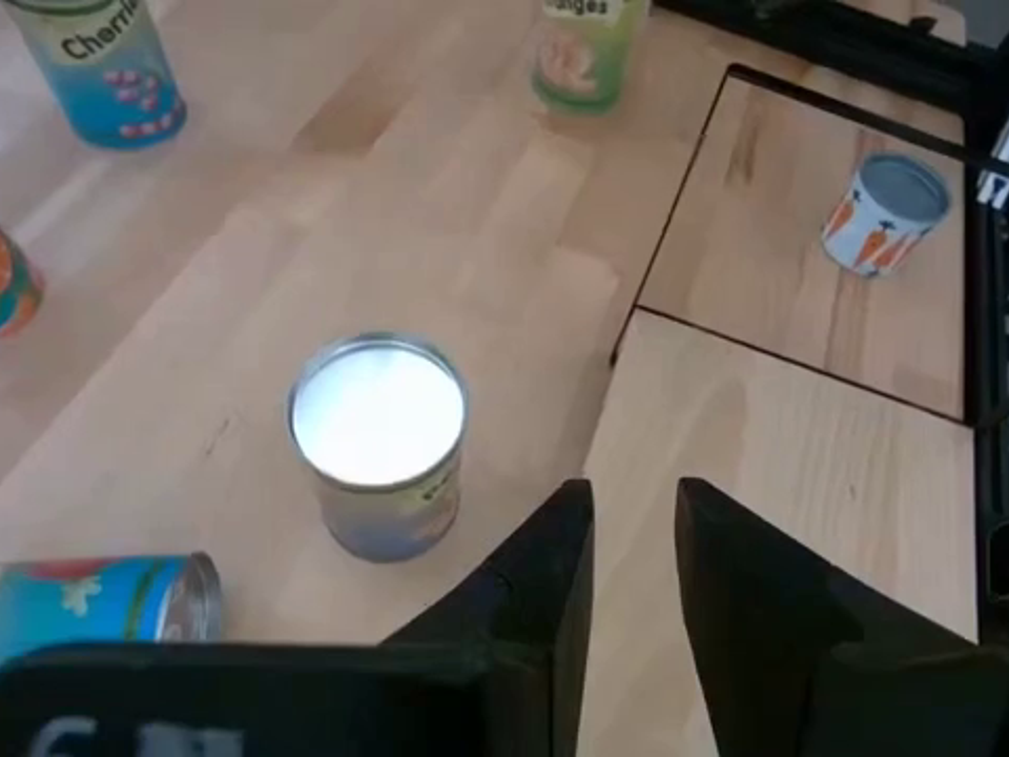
Prompt: If the carrot-labelled can at column 890, row 211 were pushed sideways until it fit snugly against the shiny silver-topped can at column 377, row 417, which way would it travel in the photo, left or right? Answer in JSON.
Response: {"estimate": "left"}

Prompt: If I want a cropped picture showing the shiny silver-topped can at column 377, row 417 without the carrot-labelled can at column 890, row 211, should I cut from the right or left side? Answer in JSON.
Response: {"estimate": "right"}

Prompt: Dragging both straight at the camera, does the shiny silver-topped can at column 377, row 417 reach it after the carrot-labelled can at column 890, row 211? Answer in JSON.
Response: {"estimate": "no"}

Prompt: To touch the carrot-labelled can at column 890, row 211, would the camera have to travel farther than the shiny silver-topped can at column 377, row 417 is from it? Answer in JSON.
Response: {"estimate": "yes"}

Prompt: Sweeping upward from the bottom border of the picture, would the shiny silver-topped can at column 377, row 417 be reached before the carrot-labelled can at column 890, row 211? Answer in JSON.
Response: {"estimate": "yes"}

Prompt: Would a line sliding down from the top of the photo reach the shiny silver-topped can at column 377, row 417 before the carrot-labelled can at column 890, row 211? Answer in JSON.
Response: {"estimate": "no"}

